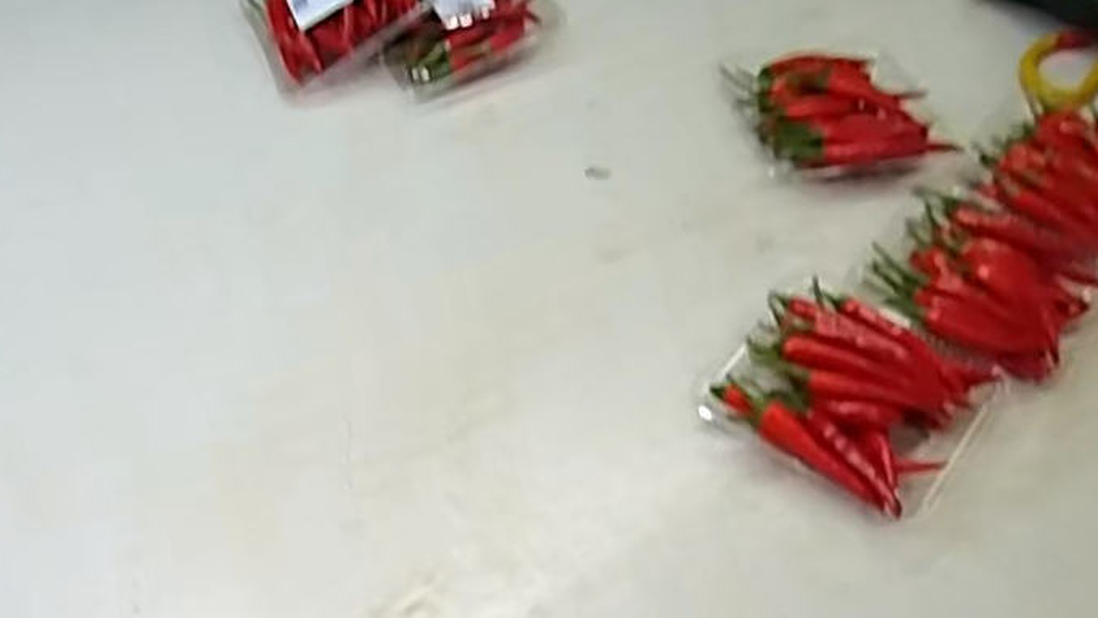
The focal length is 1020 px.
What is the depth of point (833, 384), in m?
0.503
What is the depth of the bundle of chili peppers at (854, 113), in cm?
66.9
